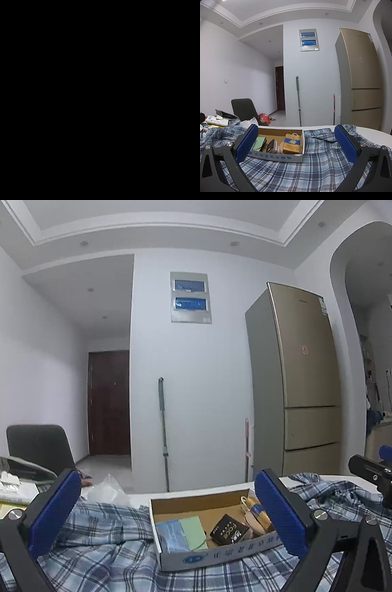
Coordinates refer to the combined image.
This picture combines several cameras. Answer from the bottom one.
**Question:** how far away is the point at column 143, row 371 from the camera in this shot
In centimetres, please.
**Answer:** Roughly 149.1 centimetres from the viewpoint.

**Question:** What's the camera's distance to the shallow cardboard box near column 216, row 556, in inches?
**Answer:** I'd say 9.1 inches.

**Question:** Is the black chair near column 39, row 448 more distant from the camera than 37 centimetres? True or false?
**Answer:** true

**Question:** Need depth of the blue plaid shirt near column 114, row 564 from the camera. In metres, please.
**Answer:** Roughly 0.210 metres from the viewpoint.

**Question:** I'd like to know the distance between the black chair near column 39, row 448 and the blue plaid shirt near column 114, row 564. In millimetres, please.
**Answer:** About 807 millimetres.

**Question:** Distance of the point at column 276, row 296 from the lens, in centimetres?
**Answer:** Roughly 117.8 centimetres.

